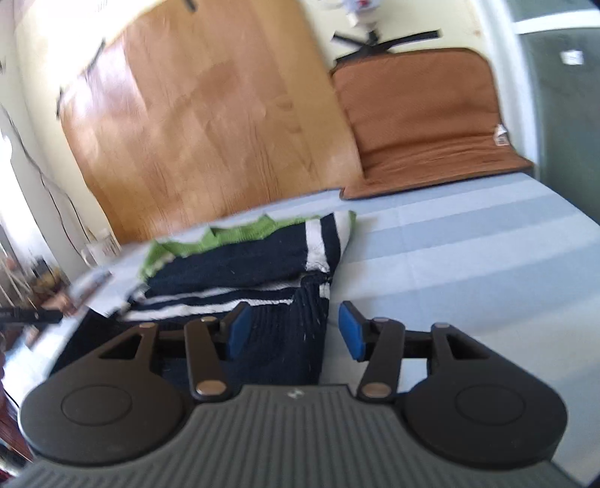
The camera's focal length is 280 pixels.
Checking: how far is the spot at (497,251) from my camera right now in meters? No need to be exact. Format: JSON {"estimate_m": 0.21}
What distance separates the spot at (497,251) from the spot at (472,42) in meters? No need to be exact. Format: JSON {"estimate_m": 0.47}
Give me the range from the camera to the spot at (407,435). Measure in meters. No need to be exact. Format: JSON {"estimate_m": 0.04}
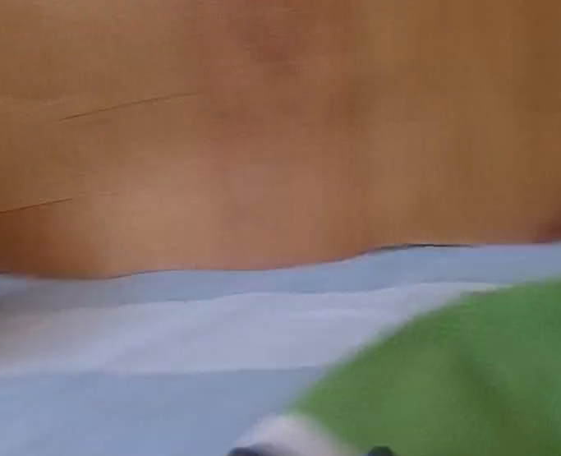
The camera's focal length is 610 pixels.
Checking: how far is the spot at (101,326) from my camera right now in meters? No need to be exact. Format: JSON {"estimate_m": 0.26}
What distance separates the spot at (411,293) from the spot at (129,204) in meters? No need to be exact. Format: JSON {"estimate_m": 0.17}
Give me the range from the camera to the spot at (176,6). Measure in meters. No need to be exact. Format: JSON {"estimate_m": 0.28}
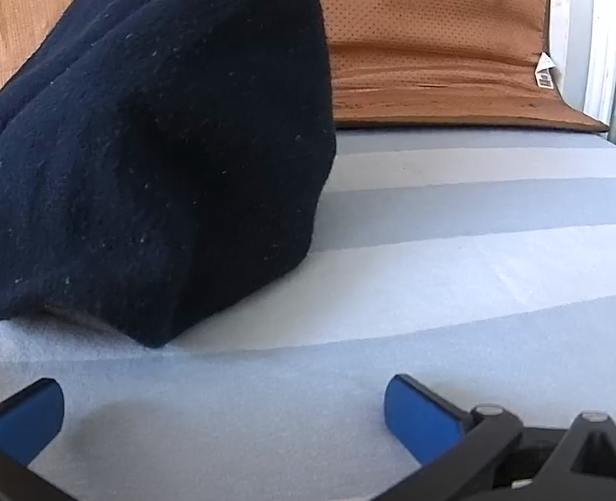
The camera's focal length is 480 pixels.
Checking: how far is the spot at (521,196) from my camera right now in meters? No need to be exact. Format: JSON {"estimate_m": 0.28}
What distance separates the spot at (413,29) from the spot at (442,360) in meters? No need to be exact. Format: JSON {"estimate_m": 0.54}
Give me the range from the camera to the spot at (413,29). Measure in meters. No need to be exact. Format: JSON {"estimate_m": 0.59}
